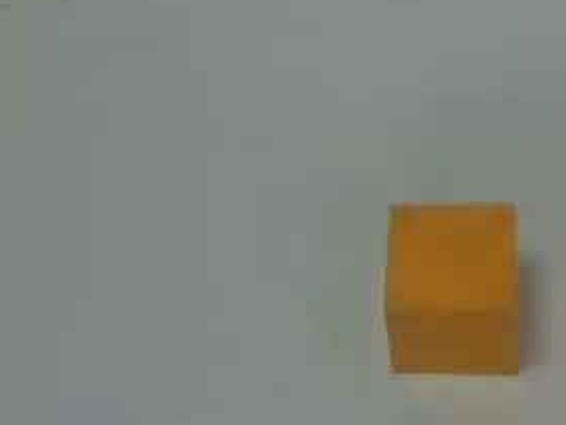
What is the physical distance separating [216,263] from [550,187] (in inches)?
4.75

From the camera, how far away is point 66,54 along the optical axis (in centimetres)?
51.8

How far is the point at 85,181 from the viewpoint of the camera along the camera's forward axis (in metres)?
0.472

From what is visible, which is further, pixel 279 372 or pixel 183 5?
pixel 183 5

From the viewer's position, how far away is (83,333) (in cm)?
42.7

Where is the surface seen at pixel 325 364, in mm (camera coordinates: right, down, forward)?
(14, 50, 407)

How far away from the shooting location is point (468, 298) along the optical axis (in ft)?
1.228

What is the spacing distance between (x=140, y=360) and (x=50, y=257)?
5.9 cm

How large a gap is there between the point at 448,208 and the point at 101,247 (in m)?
0.130

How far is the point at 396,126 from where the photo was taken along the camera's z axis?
1.543 feet

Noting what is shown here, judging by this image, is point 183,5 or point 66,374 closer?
point 66,374

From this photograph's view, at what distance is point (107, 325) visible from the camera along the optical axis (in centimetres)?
42.7

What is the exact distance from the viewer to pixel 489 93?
1.559 feet

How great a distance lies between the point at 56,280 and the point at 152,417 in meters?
0.070

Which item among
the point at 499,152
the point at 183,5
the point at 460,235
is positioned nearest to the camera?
the point at 460,235

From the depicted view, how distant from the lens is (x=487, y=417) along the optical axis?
38.8 cm

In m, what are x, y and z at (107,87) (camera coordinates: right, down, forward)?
(-0.071, -0.050, 0.503)

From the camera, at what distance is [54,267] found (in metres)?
0.447

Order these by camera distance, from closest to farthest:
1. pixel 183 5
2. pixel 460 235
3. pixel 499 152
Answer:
pixel 460 235 < pixel 499 152 < pixel 183 5

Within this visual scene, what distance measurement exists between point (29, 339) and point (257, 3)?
18.0 cm

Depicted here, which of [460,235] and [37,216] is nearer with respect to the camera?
[460,235]

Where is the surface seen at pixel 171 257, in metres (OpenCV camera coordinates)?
(-0.040, 0.016, 0.443)

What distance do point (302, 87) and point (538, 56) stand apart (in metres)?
0.091
